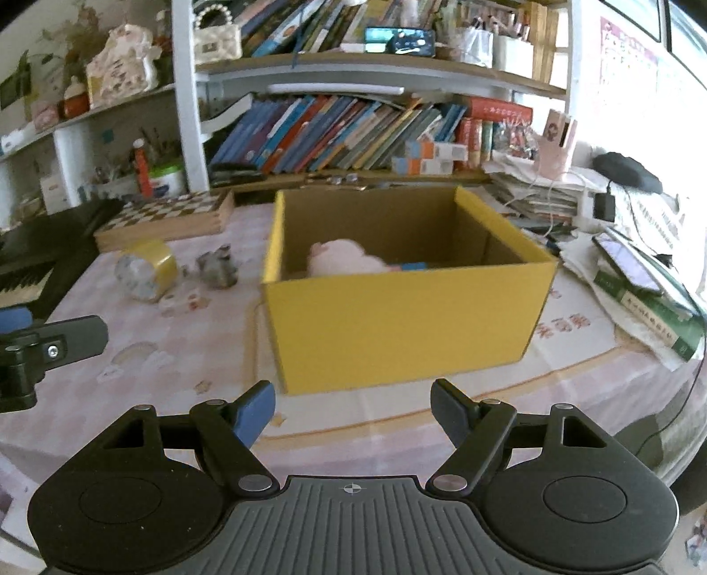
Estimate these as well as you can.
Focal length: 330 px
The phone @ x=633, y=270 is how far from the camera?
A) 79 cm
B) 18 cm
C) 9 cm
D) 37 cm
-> D
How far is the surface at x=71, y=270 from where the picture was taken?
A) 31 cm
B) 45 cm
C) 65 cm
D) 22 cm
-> B
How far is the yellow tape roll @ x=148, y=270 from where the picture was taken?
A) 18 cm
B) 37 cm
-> B
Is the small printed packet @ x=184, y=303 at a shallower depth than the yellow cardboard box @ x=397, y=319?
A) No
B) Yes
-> A
